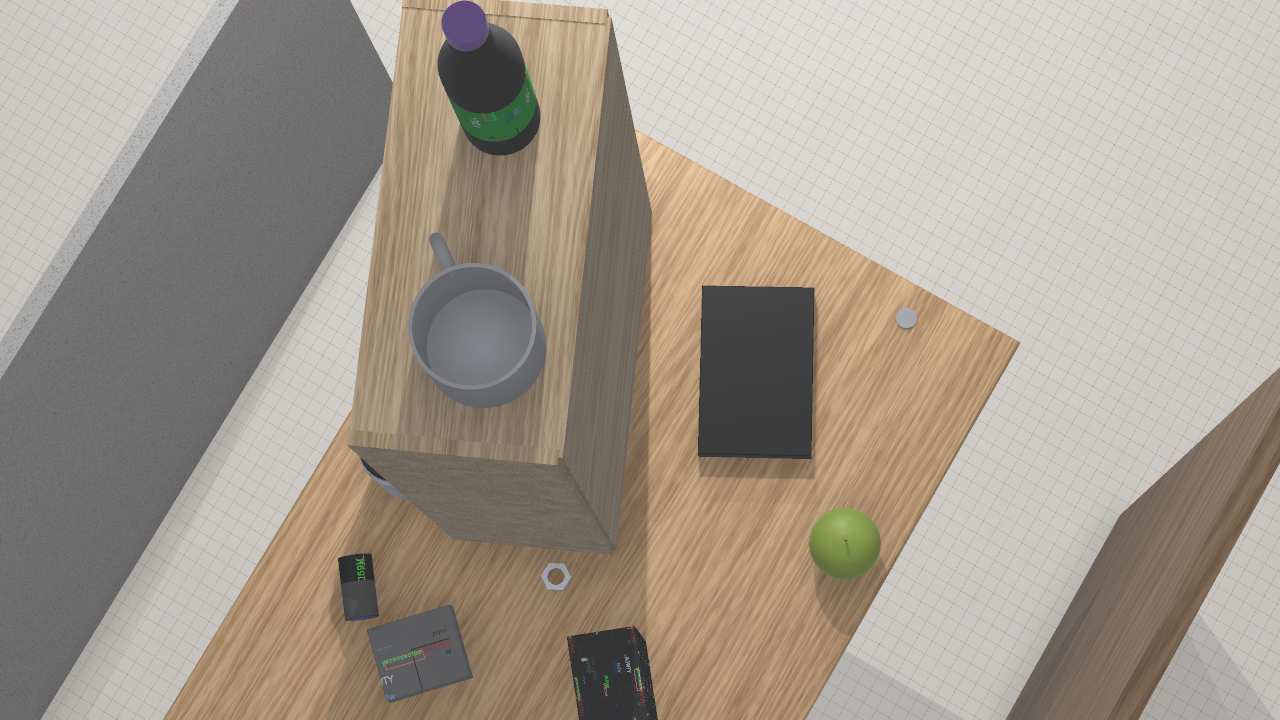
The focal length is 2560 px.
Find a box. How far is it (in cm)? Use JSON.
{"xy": [419, 653], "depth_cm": 245.5}
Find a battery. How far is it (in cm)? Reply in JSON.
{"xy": [358, 587], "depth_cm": 246.7}
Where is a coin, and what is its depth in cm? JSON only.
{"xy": [906, 317], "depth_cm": 251.7}
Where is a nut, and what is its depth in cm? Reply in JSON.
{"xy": [555, 567], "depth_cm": 247.9}
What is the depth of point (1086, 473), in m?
3.136
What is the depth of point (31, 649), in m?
2.969
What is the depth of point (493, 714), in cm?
247.1
